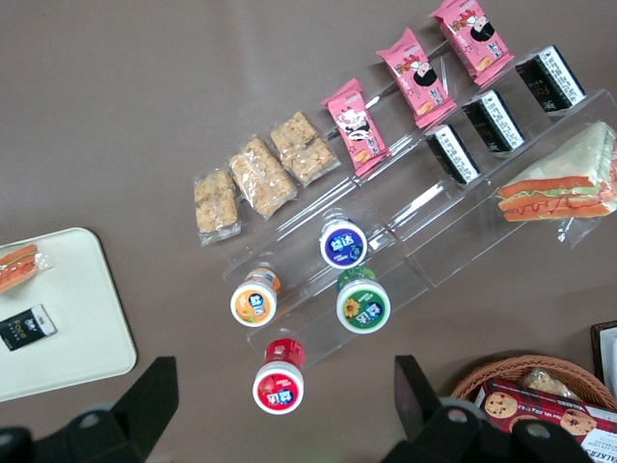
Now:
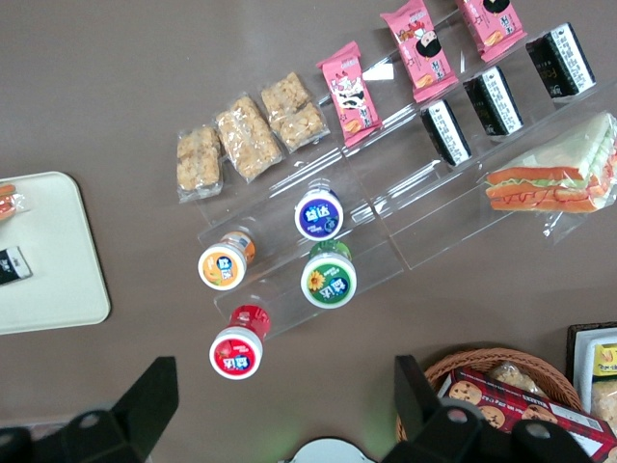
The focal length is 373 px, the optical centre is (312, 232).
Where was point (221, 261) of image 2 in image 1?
[252, 299]
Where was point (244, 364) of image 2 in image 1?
[288, 397]
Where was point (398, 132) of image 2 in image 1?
[405, 157]
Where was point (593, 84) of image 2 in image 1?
[584, 97]
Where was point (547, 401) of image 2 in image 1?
[582, 404]
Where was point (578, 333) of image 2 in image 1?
[602, 332]
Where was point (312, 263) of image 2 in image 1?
[346, 291]
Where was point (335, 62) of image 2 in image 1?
[339, 99]
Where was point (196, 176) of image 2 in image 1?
[215, 218]
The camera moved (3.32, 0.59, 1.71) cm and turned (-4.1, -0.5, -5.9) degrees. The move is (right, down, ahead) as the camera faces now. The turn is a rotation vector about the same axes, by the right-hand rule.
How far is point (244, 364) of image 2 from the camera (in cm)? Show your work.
In image 1: (288, 397)
Lens distortion: small
With the camera's turn undone = (288, 397) rotated by (4.1, 0.5, 5.9) degrees = (277, 363)
Shift in x = 277 - 244 = 33 px
Pixels from centre = 277 - 312 = -35 px
Depth = (focal length * move right - pixels from centre * move ahead) / shift = (373 * 3.32 - (-35) * 1.71) / 33 = (1238.36 - (-59.85)) / 33 = 1298.21 / 33 = 39.3 cm
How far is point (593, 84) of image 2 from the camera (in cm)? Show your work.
In image 1: (584, 97)
Lens distortion: small
With the camera's turn undone = (584, 97) rotated by (4.1, 0.5, 5.9) degrees = (611, 95)
Shift in x = 611 - 593 = 18 px
Pixels from centre = 611 - 312 = 299 px
Depth = (focal length * move right - pixels from centre * move ahead) / shift = (373 * 3.32 - 299 * 1.71) / 18 = (1238.36 - 511.29) / 18 = 727.07 / 18 = 40.4 cm
